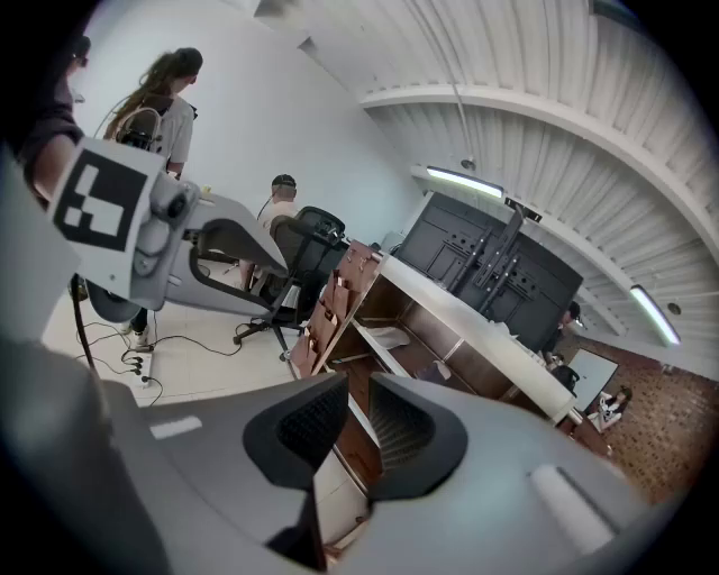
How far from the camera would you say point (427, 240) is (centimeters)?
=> 116.5 cm
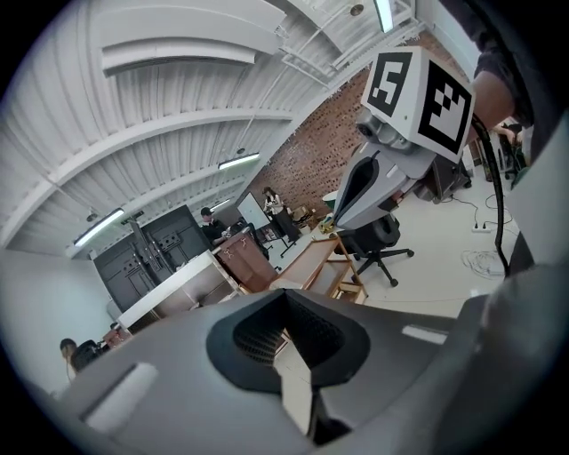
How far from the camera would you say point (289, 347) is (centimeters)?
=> 86.9 cm
